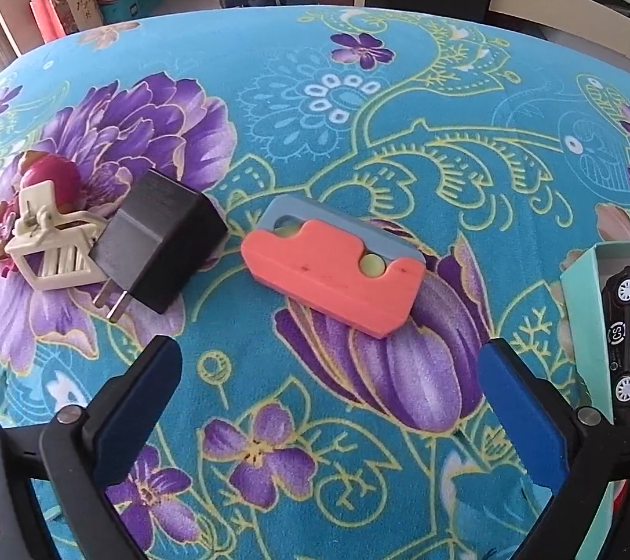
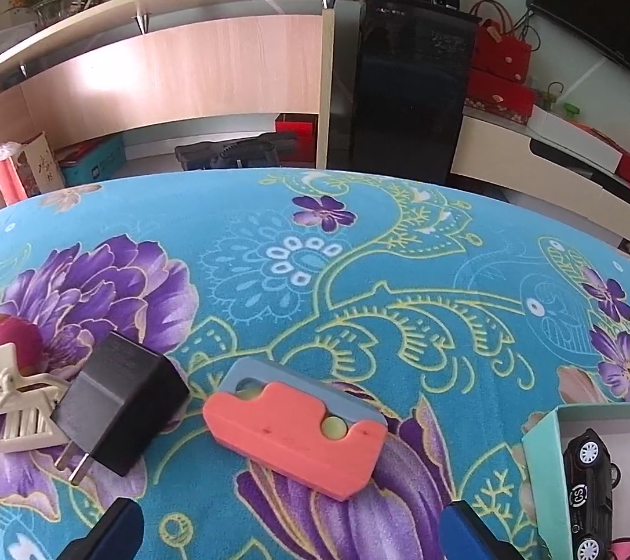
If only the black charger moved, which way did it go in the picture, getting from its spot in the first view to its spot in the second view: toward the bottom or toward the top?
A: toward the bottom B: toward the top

A: toward the bottom

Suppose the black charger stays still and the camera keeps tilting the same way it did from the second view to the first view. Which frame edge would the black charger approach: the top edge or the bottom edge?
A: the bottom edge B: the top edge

B: the top edge

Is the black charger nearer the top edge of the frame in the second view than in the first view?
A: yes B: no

B: no

